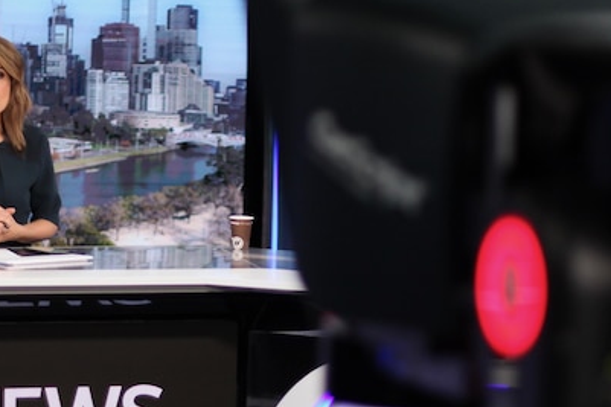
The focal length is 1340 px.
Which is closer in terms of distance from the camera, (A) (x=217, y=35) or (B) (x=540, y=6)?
(B) (x=540, y=6)

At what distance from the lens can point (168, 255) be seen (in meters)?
3.72

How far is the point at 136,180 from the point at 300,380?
2.34 m

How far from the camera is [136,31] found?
5549mm

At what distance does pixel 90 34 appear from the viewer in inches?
217

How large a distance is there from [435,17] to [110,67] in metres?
4.98

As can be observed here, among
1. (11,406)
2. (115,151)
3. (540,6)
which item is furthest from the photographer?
(115,151)

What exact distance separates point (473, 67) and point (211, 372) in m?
2.84

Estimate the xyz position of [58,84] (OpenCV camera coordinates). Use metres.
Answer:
(-1.02, -0.49, 5.52)

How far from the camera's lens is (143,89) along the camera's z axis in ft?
18.4

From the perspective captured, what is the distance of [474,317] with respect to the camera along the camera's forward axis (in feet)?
2.15

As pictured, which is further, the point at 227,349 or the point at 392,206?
the point at 227,349

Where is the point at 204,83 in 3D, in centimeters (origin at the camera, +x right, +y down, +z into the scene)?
(-42, -50, 566)

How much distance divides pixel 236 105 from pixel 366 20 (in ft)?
16.4

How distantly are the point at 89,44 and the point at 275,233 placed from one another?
109cm

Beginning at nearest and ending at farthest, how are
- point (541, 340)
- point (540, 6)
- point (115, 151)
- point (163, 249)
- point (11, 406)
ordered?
point (541, 340) < point (540, 6) < point (11, 406) < point (163, 249) < point (115, 151)

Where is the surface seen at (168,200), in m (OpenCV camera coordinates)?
(-0.58, -0.01, 5.63)

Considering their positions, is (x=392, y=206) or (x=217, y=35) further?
(x=217, y=35)

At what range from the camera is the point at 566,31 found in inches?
26.4

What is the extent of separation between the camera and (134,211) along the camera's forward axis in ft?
18.4

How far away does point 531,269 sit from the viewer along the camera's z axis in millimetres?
615

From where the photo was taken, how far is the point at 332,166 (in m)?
0.73

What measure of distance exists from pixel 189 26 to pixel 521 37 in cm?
505
